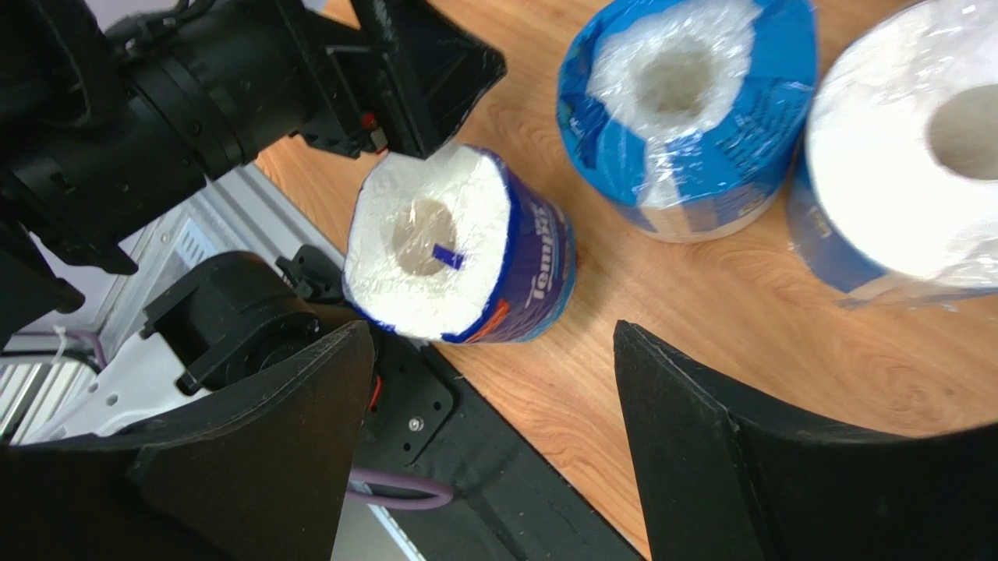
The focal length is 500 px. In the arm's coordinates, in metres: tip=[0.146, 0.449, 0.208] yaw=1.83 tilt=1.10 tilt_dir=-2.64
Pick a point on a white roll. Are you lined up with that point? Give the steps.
White roll: pixel (892, 209)
Going straight down, the gripper lands at: (623, 349)
Gap right in the picture ≈ 0.120 m
Gap up in the picture ≈ 0.046 m
Picture right, in the arm's axes = (cos(yaw), sin(yaw)) = (cos(1.83), sin(1.83)) = (-0.256, 0.967)
Picture up, in the arm's axes = (-sin(yaw), cos(yaw)) = (-0.967, -0.256)
Move = gap right × picture right + gap up × picture up = 0.120 × (-0.256, 0.967) + 0.046 × (-0.967, -0.256) = (-0.075, 0.104) m
Goal = tip + move = (0.146, 0.449) + (-0.075, 0.104) = (0.071, 0.553) m
Length of the move = √((-0.075)² + 0.104²) = 0.128 m
Lined up (within 0.02 m)? 0.128 ≥ 0.02, so no
